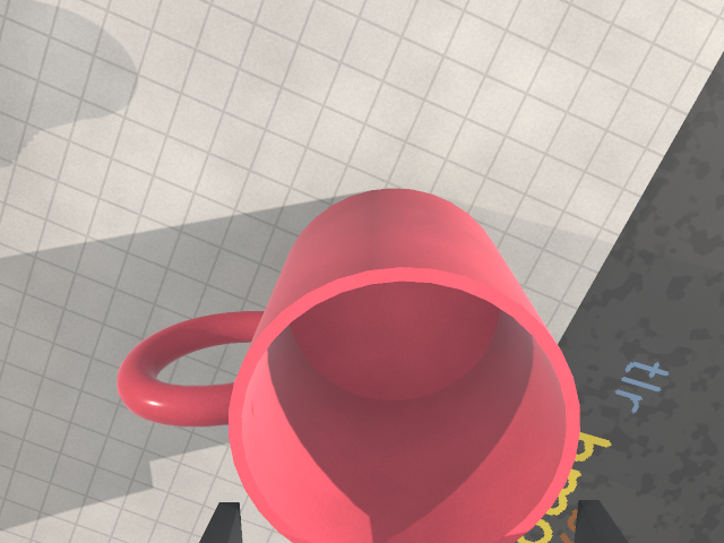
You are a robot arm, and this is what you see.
- the mug near column 382, row 384 distance from viewpoint: 24 centimetres.
- the mug near column 382, row 384 ↔ the spot at column 662, row 177 distance: 11 centimetres.
- est. distance the spot at column 2, row 273 to the spot at column 71, row 166: 5 centimetres.
- the spot at column 2, row 273 depth (from camera): 23 centimetres.
- camera depth of the spot at column 71, row 166: 22 centimetres.
